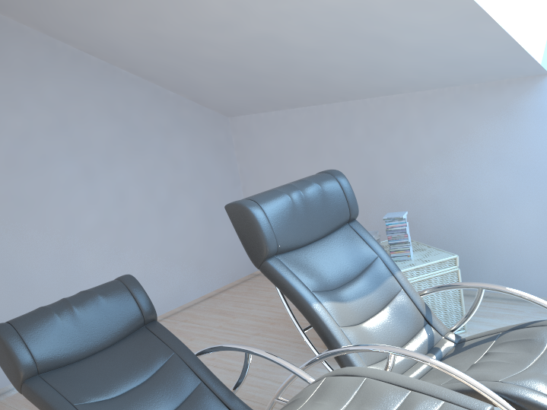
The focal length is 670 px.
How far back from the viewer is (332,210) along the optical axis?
3.38m

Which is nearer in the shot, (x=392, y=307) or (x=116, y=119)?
(x=392, y=307)

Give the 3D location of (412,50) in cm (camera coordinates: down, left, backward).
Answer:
(-94, -84, -412)

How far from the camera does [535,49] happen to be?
13.1ft

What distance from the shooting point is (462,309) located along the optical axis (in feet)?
13.9

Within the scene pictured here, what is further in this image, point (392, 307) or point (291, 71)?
point (291, 71)

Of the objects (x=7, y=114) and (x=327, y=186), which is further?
(x=7, y=114)

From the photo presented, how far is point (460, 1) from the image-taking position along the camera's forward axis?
136 inches

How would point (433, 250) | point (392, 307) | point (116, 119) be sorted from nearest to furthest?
point (392, 307) < point (433, 250) < point (116, 119)

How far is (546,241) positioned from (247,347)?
8.06 ft

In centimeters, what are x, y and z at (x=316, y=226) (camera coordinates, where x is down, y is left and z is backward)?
(10, -21, -330)

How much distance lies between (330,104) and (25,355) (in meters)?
3.25

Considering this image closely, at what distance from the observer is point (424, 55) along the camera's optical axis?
13.6ft

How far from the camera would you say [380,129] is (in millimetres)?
5059

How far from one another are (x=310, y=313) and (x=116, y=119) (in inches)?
116

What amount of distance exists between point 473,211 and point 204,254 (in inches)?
93.4

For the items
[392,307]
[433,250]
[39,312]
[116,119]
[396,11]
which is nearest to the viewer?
[39,312]

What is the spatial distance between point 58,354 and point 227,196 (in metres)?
3.34

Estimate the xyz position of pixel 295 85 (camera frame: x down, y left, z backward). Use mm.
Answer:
(-887, -164, -5045)

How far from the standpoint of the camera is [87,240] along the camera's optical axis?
5083 millimetres

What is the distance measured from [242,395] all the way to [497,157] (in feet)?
7.45

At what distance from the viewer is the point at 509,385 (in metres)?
2.41

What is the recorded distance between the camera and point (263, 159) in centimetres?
596
